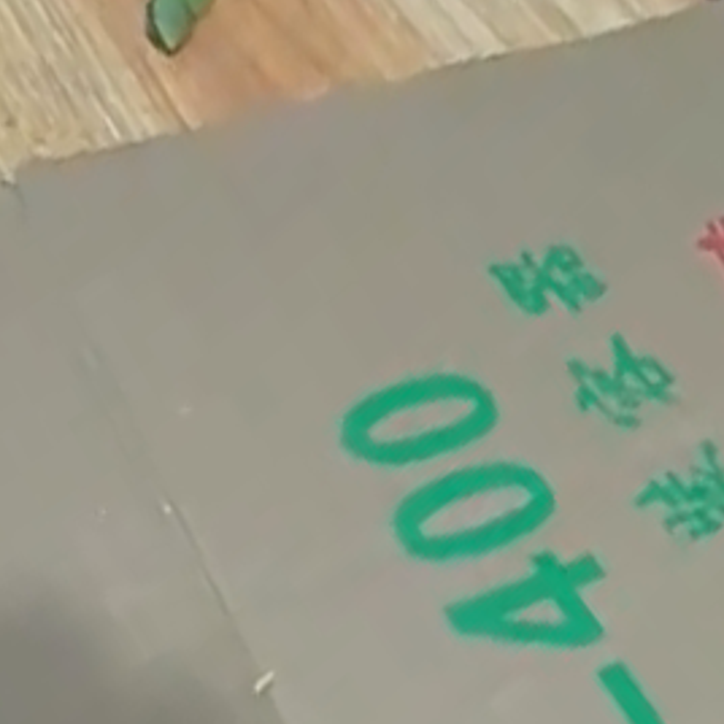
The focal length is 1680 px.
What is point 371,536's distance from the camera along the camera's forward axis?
0.335 m

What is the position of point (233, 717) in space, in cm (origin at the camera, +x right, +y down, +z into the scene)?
(-2.3, 6.4, 30.8)

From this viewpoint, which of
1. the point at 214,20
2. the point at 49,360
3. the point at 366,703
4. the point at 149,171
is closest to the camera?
the point at 366,703

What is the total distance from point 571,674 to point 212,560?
71 mm

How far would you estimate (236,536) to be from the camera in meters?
0.328

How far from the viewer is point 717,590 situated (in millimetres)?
341

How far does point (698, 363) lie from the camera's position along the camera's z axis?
1.234ft

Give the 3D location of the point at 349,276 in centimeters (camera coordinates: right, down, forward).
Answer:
(-0.3, -1.9, 36.9)

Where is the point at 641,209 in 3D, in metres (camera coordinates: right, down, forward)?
(0.066, -0.036, 0.398)

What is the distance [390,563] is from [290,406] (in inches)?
1.59

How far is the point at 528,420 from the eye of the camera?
0.358 metres

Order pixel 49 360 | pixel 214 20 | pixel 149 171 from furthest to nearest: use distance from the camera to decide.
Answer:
pixel 214 20 → pixel 149 171 → pixel 49 360

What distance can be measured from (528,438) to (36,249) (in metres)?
0.113

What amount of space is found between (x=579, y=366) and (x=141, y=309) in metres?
0.096

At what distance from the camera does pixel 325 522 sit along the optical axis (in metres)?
0.335

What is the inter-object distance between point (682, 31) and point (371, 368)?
0.152 meters

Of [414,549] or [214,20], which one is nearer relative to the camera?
[414,549]

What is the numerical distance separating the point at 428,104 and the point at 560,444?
0.098 metres

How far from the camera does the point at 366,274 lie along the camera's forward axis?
1.217 ft

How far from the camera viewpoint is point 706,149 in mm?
414

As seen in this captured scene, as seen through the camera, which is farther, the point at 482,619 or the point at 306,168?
the point at 306,168

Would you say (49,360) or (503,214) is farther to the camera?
(503,214)

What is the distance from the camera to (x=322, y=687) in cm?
31.3
